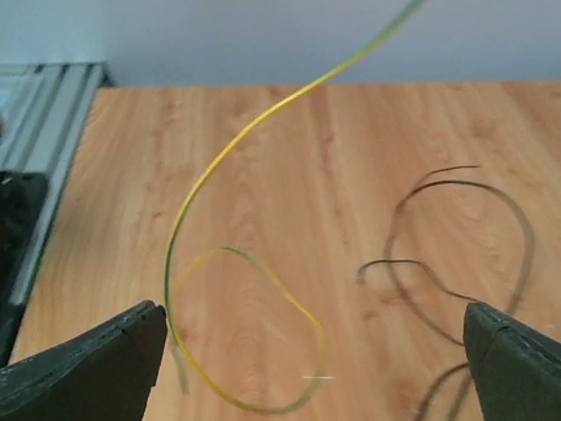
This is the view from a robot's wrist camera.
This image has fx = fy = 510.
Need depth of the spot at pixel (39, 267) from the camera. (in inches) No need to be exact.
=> 16in.
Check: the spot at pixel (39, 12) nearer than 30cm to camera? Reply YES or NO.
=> NO.
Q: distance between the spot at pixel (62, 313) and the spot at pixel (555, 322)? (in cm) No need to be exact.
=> 38cm.
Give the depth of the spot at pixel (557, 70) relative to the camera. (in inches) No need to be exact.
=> 27in.
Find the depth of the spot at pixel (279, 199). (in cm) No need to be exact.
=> 47cm.
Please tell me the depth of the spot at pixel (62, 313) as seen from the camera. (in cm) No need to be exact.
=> 38cm.
